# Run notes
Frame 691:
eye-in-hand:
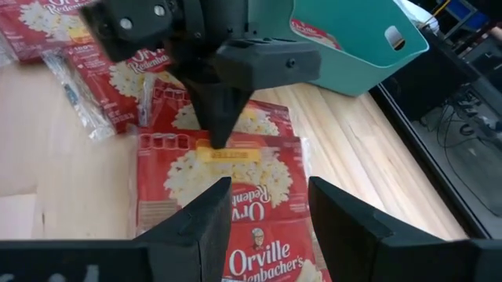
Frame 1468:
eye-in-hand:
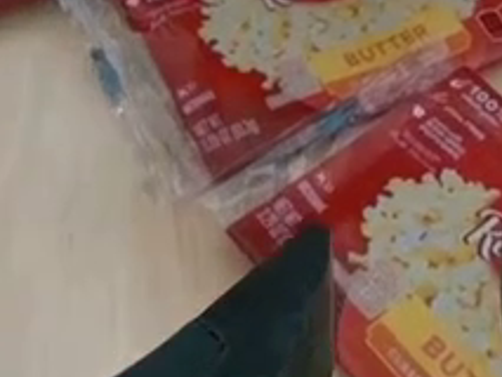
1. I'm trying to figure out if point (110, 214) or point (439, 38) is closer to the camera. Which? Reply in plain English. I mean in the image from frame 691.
Between point (110, 214) and point (439, 38), the one closer to the camera is point (110, 214).
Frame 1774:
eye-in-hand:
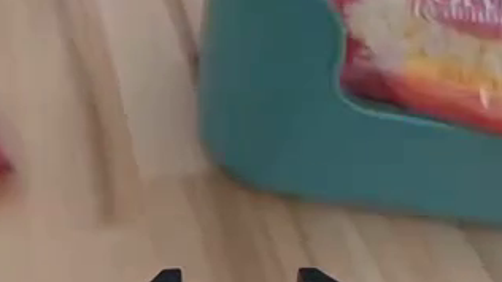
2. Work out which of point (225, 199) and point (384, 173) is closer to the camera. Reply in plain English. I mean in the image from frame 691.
Of point (225, 199) and point (384, 173), the one in front from the camera's view is point (225, 199).
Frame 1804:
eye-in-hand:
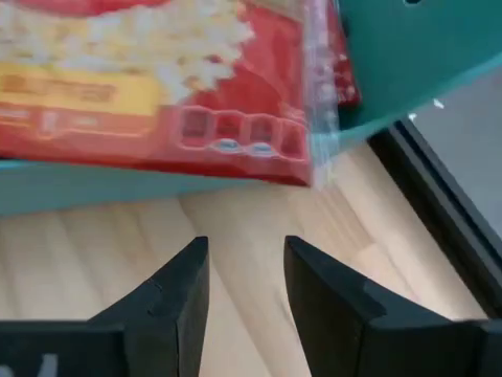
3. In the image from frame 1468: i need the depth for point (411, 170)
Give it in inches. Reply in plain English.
From where the picture was taken, point (411, 170) is about 9.5 inches away.
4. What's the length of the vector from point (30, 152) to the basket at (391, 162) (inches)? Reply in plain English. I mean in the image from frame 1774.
The Euclidean distance from point (30, 152) to the basket at (391, 162) measures 6.5 inches.
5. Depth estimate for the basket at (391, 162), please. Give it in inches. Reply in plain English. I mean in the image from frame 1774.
Along the camera's viewing axis, the basket at (391, 162) is 9.2 inches out.
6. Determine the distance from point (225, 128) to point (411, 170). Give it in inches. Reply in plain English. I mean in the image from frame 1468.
As the crow flies, point (225, 128) to point (411, 170) is 2.4 inches.
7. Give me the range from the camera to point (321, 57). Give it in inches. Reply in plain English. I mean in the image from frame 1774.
The camera sees point (321, 57) at a depth of 7.4 inches.
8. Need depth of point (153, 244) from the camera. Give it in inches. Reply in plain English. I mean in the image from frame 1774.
Point (153, 244) is at a depth of 8.7 inches.
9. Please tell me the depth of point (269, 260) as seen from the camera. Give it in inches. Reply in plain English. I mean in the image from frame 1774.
The depth at point (269, 260) is 9.1 inches.
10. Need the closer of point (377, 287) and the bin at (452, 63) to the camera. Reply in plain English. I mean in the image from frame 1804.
Point (377, 287) and the bin at (452, 63) differ in depth, and the closer of them is point (377, 287).
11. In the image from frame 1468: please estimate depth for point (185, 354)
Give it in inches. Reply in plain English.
Point (185, 354) appears at a camera distance of 2.7 inches.
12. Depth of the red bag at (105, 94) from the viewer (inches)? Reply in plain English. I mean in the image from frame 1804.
The distance from the camera to the red bag at (105, 94) is 4.2 inches.
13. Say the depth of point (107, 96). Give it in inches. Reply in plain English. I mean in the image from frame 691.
Point (107, 96) is at a depth of 9.2 inches.
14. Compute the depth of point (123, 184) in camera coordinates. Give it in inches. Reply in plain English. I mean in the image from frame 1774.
Point (123, 184) appears at a camera distance of 9.4 inches.
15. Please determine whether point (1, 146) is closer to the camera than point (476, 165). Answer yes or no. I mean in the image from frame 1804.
yes
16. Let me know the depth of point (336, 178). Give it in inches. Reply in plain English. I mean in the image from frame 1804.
The estimated depth of point (336, 178) from the camera is 8.7 inches.
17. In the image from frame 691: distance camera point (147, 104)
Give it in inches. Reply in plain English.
Looking through the camera, point (147, 104) is about 9.7 inches away.
